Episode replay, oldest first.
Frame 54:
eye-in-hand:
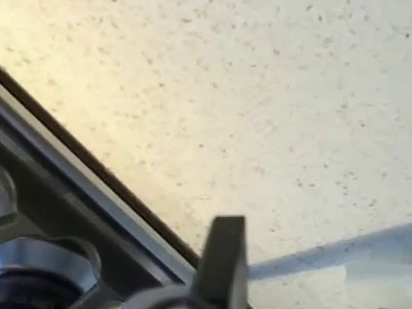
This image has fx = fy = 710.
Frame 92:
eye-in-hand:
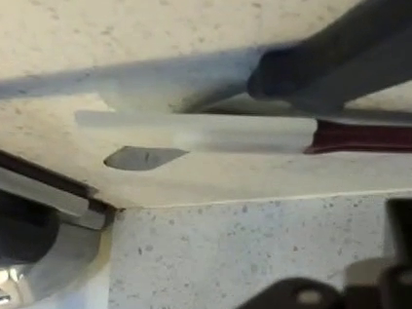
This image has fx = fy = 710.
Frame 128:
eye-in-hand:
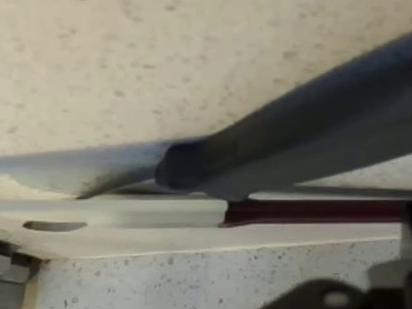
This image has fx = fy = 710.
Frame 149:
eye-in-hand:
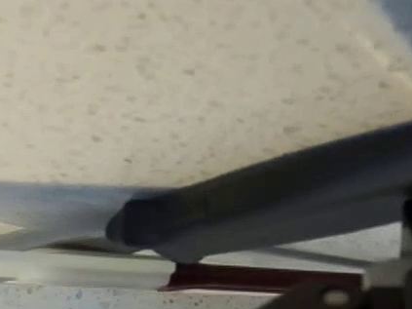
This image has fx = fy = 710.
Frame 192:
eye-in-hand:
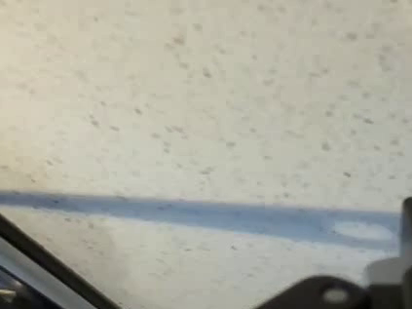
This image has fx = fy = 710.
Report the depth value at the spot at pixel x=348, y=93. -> 0.187 m
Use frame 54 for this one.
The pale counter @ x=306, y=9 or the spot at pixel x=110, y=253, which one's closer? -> the pale counter @ x=306, y=9
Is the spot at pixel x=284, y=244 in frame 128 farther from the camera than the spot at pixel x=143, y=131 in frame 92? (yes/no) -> yes
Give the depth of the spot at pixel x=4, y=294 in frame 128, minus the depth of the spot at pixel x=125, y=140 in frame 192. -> 0.206 m
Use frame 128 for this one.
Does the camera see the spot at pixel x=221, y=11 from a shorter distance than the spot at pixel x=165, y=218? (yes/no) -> yes
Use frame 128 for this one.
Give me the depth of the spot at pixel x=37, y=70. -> 0.189 m
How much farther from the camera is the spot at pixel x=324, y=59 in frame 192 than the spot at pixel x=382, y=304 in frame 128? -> 0.054 m
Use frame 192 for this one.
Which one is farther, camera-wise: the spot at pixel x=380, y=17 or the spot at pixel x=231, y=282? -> the spot at pixel x=231, y=282
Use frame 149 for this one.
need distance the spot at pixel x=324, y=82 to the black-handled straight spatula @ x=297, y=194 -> 0.045 m
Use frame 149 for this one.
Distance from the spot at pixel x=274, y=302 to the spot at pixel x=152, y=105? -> 0.064 m
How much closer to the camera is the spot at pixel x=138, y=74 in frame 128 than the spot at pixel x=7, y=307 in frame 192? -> 0.161 m
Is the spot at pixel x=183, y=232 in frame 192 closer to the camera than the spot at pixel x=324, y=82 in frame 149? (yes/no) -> no
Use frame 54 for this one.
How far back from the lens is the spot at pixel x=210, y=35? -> 0.315 m
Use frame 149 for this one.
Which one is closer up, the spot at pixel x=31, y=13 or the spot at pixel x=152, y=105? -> the spot at pixel x=31, y=13
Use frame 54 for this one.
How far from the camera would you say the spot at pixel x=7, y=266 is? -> 0.504 m
